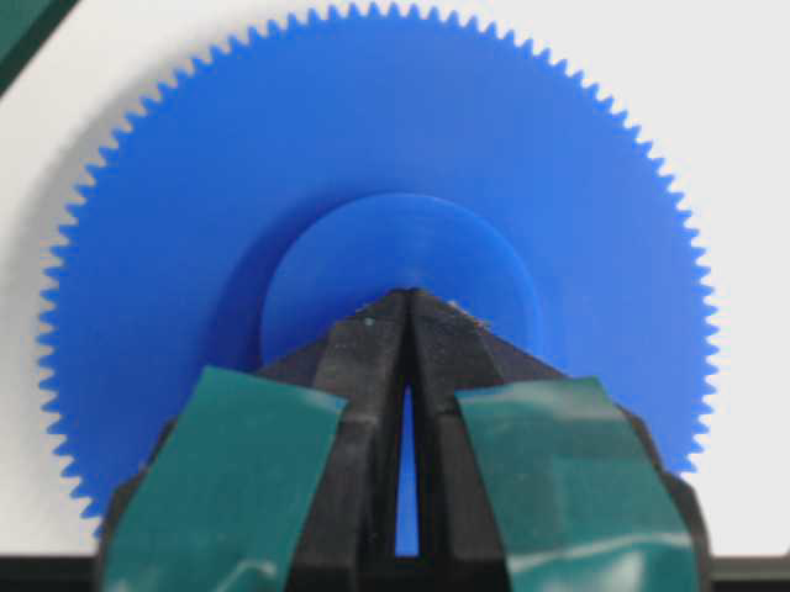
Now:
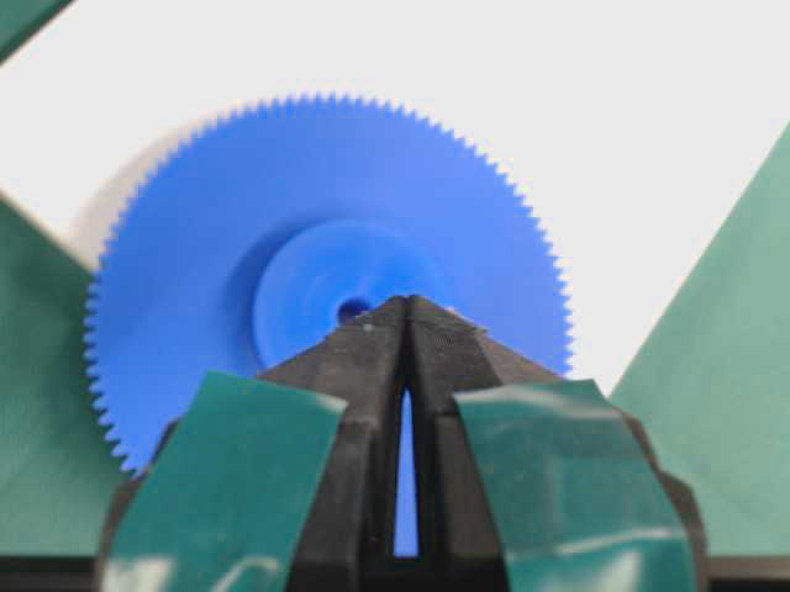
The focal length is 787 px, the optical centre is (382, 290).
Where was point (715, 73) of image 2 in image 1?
out of view
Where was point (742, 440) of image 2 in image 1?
out of view
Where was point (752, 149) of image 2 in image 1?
out of view
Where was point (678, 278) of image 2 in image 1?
out of view
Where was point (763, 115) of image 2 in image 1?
out of view
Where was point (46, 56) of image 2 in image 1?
out of view
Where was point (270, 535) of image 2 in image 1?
on the gripper
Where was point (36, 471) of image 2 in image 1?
out of view
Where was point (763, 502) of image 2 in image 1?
out of view
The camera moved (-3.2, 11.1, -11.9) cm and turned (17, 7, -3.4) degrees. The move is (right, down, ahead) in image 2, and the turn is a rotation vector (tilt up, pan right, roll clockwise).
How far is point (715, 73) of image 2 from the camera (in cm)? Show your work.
In image 1: out of view, so can't triangulate
Estimated depth ~ 30.9 cm
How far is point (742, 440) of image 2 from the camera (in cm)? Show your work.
In image 1: out of view, so can't triangulate
Estimated depth ~ 32.3 cm
